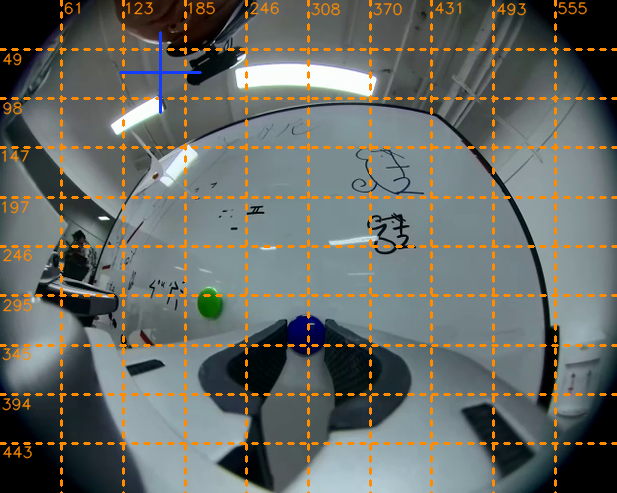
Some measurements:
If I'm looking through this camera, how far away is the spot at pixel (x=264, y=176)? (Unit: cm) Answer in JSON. {"result_cm": 19.3}
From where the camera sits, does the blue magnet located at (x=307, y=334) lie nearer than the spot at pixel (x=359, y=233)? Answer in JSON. {"result": true}
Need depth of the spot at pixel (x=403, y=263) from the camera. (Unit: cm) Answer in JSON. {"result_cm": 11.5}
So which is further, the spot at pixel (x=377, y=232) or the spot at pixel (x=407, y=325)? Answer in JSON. {"result": "spot at pixel (x=377, y=232)"}
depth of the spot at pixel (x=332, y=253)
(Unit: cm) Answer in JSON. {"result_cm": 13.0}
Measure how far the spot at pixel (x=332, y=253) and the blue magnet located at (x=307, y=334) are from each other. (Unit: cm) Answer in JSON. {"result_cm": 7.2}
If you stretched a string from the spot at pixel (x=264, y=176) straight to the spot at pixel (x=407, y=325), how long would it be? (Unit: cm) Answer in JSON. {"result_cm": 23.8}
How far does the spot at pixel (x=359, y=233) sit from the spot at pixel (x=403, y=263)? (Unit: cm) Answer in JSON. {"result_cm": 4.9}
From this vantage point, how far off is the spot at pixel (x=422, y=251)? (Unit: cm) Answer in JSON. {"result_cm": 11.6}
